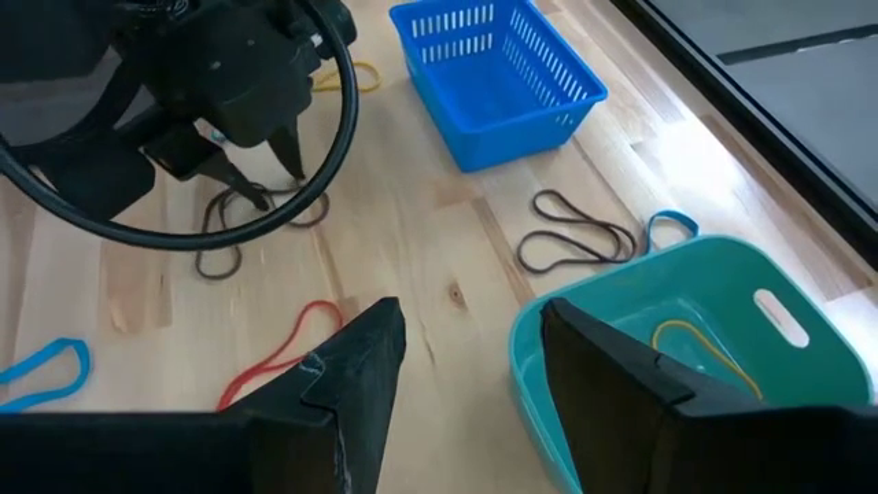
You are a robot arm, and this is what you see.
the blue basket located at (x=511, y=89) L/R of the gripper:
Right.
Up/down (gripper camera) from the gripper axis to the blue basket located at (x=511, y=89):
Up.
the teal basket located at (x=693, y=283) lateral offset from the fingertips:
14.2 cm right.
fingertips to the blue basket located at (x=511, y=89) along approach axis:
31.2 cm.
